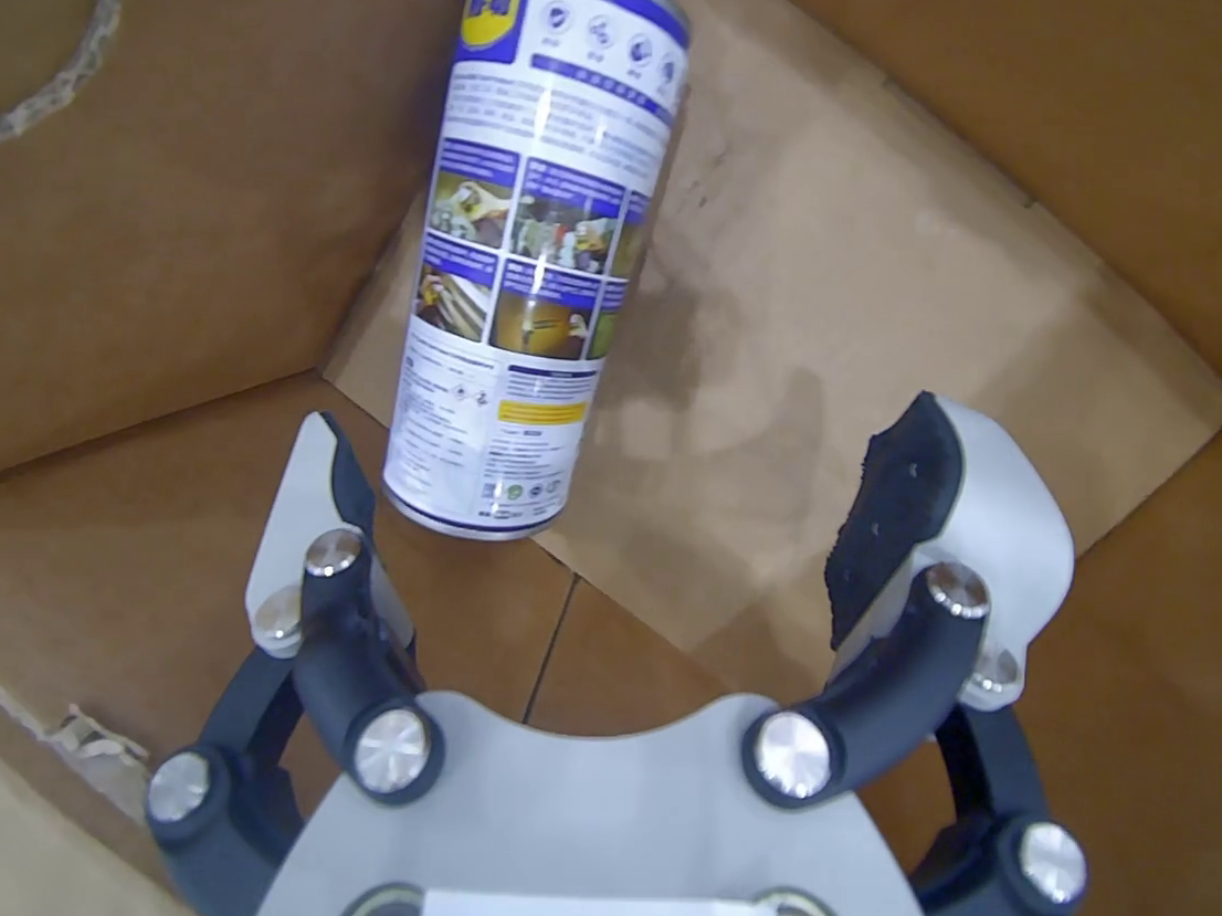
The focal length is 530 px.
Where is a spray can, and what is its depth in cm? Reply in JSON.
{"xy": [528, 269], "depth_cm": 13.8}
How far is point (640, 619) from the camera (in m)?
0.23
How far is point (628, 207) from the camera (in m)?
0.14
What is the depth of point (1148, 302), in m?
0.17
